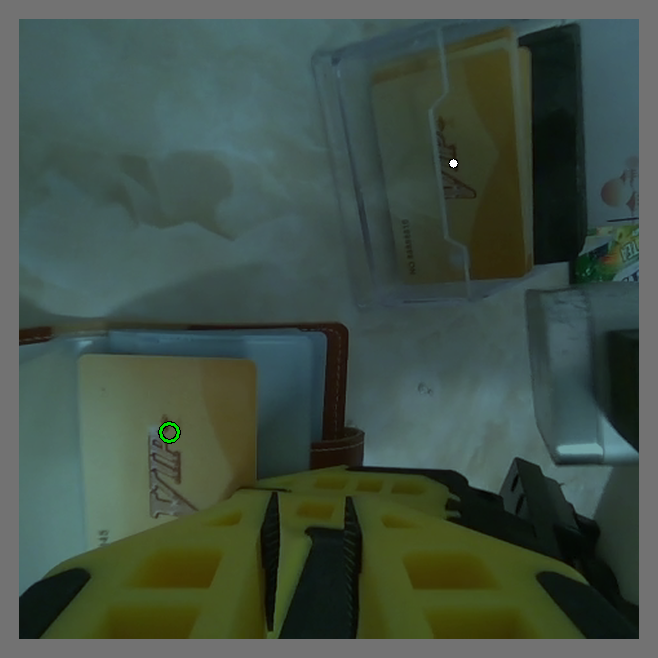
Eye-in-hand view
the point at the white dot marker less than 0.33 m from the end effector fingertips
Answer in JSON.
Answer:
{"value": true}
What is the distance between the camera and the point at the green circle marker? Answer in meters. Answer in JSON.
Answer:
{"value_m": 0.151}
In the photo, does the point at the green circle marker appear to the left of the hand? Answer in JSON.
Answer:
{"value": true}
